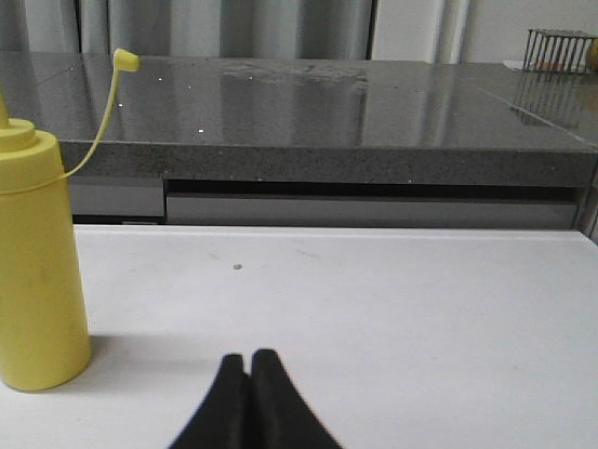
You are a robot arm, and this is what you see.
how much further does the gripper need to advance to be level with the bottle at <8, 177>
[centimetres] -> Only counting the approach direction, the bottle at <8, 177> is forward of the fingertip plane by 18.7 centimetres.
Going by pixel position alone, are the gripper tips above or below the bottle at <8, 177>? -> The gripper tips appear below the bottle at <8, 177> in the image.
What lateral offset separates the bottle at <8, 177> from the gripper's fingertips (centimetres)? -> The TCP must translate sideways to align with the bottle at <8, 177>, by 13.5 centimetres left.
